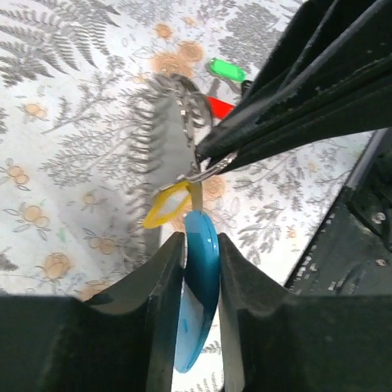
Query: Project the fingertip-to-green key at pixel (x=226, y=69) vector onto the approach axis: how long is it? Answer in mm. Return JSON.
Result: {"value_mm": 276}
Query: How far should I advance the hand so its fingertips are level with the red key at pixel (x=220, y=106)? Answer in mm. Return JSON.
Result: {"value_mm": 218}
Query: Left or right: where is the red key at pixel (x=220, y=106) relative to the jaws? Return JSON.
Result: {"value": "right"}
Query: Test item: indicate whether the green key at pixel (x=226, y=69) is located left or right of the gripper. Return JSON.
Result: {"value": "right"}
